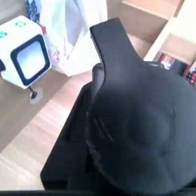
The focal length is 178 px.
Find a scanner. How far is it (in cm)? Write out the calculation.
Position in the image: (20, 57)
Opposite edges: (6, 22), (35, 80)
Size in the image = sqrt((35 - 6)^2 + (80 - 22)^2) = 65 px
Physical size: about 12.7 cm
Distance = focal length * physical size / size in the image = 178 * 12.7 / 65 = 34.8 cm
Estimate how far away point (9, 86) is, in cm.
43.7
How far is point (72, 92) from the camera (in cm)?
61.7
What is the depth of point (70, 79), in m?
0.650
